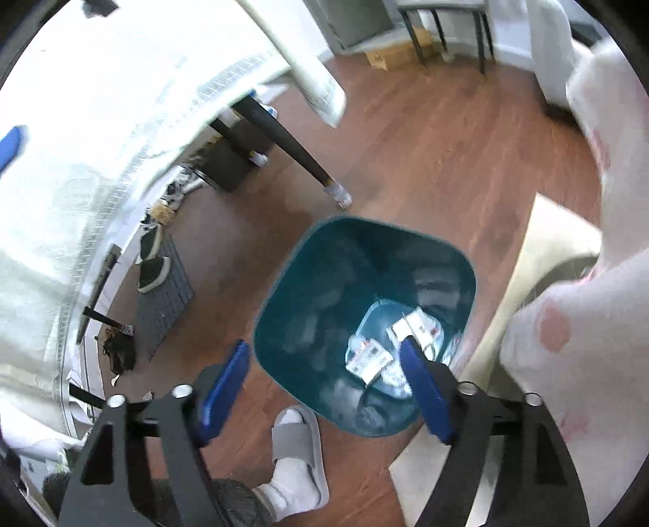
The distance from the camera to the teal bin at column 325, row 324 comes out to 0.45 m.
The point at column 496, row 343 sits 0.40 m from the camera.
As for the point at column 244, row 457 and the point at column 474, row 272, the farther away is the point at column 244, row 457.
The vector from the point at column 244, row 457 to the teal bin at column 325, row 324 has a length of 0.45 m.
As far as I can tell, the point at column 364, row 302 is 0.52 m from the camera.
